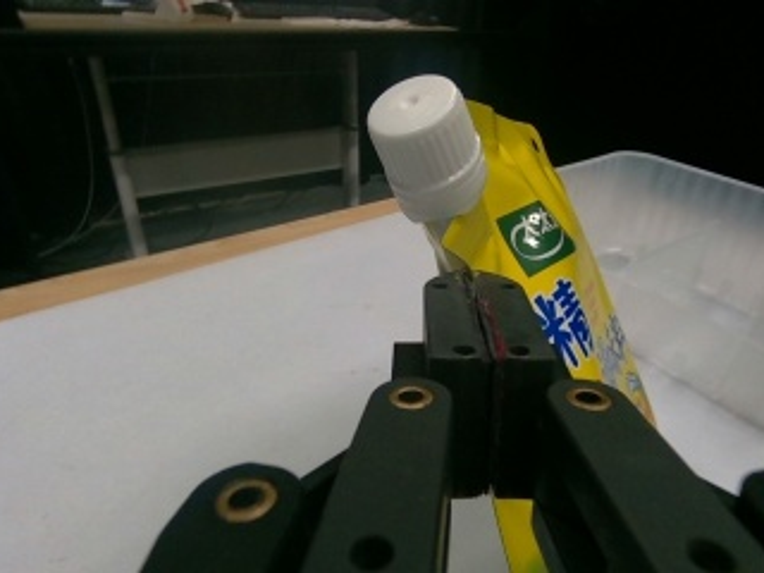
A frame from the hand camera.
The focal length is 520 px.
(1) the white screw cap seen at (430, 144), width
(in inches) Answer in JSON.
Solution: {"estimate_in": 0.9}
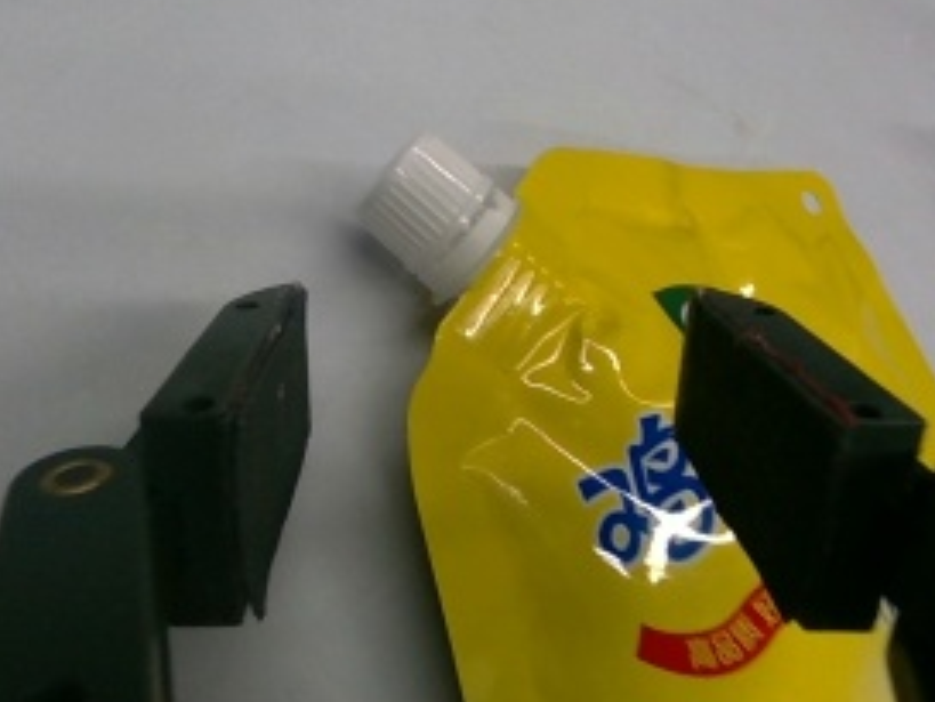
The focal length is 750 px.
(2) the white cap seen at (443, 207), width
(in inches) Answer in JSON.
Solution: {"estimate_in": 0.9}
